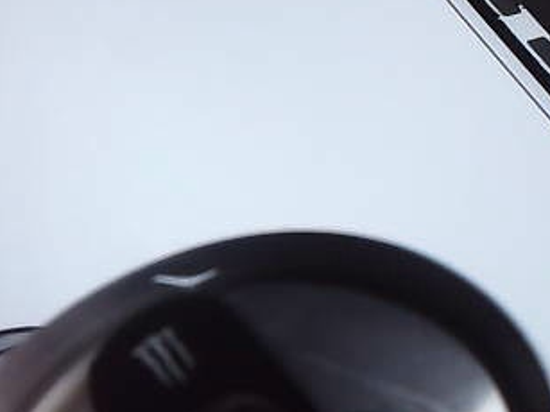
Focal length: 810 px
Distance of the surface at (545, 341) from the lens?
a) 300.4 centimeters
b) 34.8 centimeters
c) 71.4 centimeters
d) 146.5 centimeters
b

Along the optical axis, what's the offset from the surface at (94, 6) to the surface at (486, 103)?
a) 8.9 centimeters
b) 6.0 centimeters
b

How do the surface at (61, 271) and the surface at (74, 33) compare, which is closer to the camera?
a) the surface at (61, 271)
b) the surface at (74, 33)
a

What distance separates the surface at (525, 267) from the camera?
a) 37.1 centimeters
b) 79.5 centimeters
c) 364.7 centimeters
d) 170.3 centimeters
a

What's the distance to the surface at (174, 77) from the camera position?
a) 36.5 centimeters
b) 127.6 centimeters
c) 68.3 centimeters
a

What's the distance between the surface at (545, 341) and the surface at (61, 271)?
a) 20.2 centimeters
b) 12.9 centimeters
a

